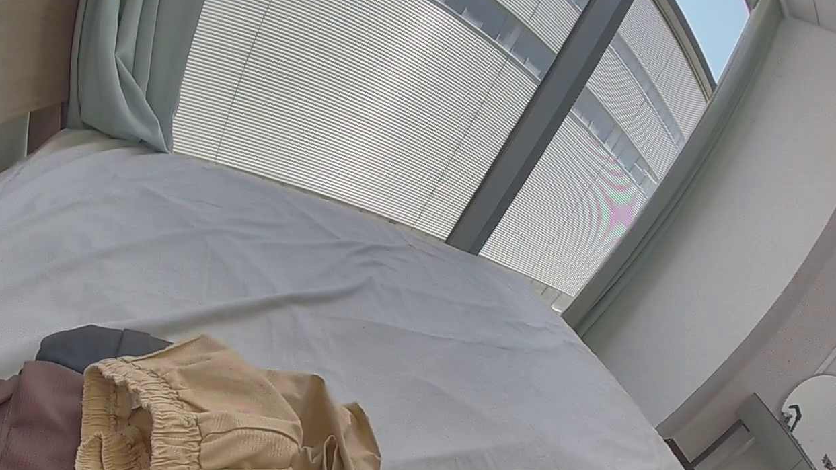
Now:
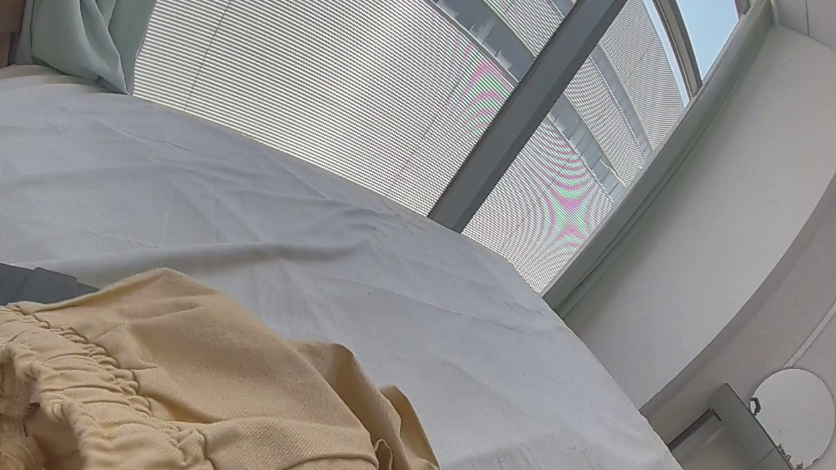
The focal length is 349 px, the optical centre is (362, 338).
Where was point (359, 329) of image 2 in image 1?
[350, 358]
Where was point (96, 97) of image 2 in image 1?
[142, 160]
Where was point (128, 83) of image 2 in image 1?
[167, 140]
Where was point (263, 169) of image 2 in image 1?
[286, 217]
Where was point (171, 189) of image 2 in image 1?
[208, 250]
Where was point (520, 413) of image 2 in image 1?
[490, 424]
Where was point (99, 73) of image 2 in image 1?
[142, 137]
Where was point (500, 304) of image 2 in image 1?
[500, 325]
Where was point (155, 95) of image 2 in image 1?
[191, 149]
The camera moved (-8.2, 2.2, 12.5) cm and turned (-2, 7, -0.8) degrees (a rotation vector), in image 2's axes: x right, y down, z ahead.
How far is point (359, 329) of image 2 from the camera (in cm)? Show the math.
In image 1: (350, 358)
Lens distortion: small
Without the rotation = (350, 358) rotated by (2, -7, 0.8) degrees = (307, 345)
Parallax in x = 307 - 359 = -52 px
Pixels from centre = 307 - 362 = -55 px
Depth = (focal length × move right - pixels from centre × move ahead) / parallax = (349 × (-8.2) - (-55) × 12.5) / (-52) = (-2861.8 - (-687.5)) / (-52) = -2174.3 / (-52) = 41.8 cm
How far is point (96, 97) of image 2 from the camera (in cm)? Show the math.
In image 1: (142, 160)
Lens distortion: too large to triangulate
Depth ≈ 54.4 cm
